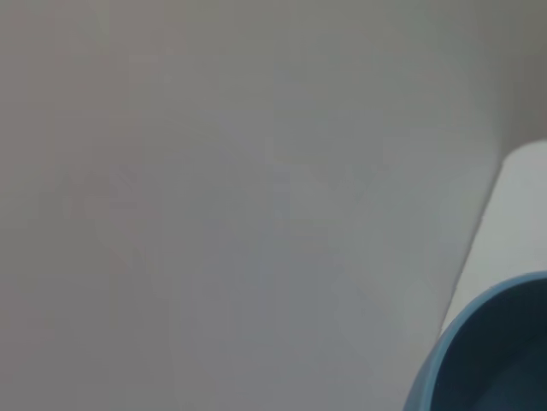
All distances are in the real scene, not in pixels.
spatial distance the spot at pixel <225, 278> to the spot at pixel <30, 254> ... 12.0 cm
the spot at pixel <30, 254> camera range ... 27.3 cm
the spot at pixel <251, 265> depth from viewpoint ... 35.9 cm
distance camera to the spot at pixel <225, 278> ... 34.2 cm
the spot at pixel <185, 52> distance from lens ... 35.7 cm
